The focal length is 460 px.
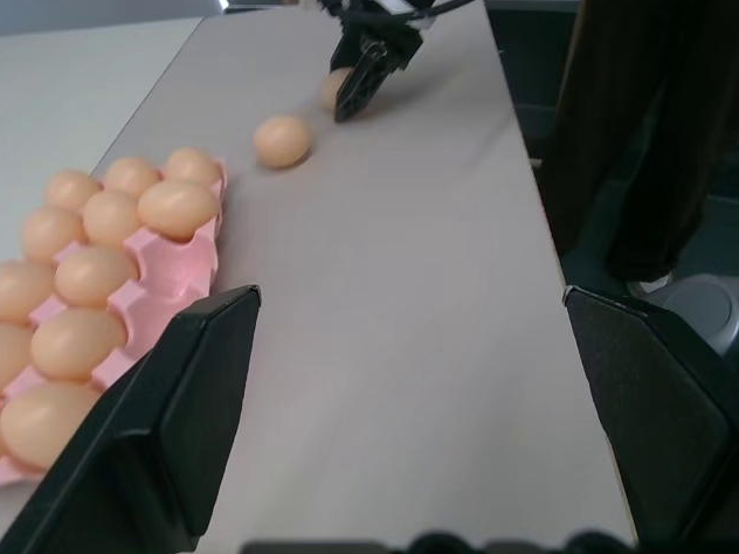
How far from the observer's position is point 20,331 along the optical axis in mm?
245

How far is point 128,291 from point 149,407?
22.3cm

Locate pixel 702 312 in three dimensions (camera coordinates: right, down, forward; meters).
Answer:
(0.281, 0.030, 0.385)

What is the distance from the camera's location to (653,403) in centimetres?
7.3

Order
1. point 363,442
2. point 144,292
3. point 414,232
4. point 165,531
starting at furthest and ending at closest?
point 414,232
point 144,292
point 363,442
point 165,531

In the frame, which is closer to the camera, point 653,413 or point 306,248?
point 653,413

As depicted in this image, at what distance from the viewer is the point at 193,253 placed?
0.290 meters

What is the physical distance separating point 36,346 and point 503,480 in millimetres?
232

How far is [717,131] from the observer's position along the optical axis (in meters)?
0.843

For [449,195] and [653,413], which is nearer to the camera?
[653,413]

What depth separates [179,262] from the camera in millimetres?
292

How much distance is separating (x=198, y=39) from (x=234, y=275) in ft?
1.442

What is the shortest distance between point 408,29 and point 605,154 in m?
0.789

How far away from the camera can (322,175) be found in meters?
0.362

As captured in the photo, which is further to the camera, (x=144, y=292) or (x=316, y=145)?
(x=316, y=145)

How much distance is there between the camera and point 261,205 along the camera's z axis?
0.351 m

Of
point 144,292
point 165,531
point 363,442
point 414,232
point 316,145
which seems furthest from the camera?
point 316,145

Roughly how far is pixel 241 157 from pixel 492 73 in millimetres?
249

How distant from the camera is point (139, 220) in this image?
293 mm

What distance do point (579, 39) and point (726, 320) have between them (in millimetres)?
718

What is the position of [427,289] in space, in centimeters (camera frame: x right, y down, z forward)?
(3.5, 0.7, 27.6)

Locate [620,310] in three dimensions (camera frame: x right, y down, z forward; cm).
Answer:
(4.5, 0.6, 8.2)

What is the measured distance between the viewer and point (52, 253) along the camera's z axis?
0.291 m
